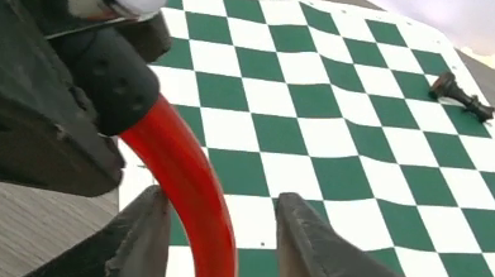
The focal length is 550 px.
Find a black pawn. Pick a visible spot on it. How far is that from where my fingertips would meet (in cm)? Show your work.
Where the fingertips would meet: pixel (220, 201), depth ~ 14.9 cm
Black pawn: pixel (443, 87), depth ~ 47.0 cm
Ahead = object depth - fingertip depth = 47.0 - 14.9 = 32.1 cm
Right of the fingertips ~ 18.5 cm
Down from the fingertips ~ -6.1 cm
Straight-line distance = sqrt(ahead**2 + right**2 + down**2) = sqrt(32.1**2 + 18.5**2 + (-6.1)**2) = 37.5 cm
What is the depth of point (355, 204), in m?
0.362
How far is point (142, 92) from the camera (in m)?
0.100
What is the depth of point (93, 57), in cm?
9.1
